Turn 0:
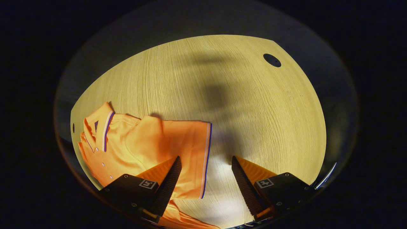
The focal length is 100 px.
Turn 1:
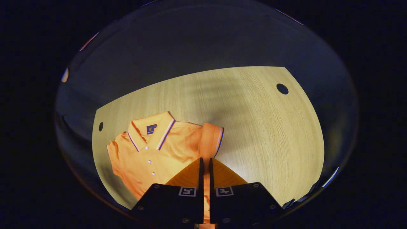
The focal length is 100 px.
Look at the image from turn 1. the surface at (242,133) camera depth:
252 millimetres
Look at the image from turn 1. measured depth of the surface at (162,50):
212 millimetres
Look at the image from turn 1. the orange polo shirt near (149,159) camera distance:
239 millimetres
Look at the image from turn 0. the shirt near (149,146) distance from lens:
139 millimetres
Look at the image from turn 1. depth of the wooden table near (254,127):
254 millimetres
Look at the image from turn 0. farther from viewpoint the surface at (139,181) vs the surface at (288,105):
the surface at (288,105)
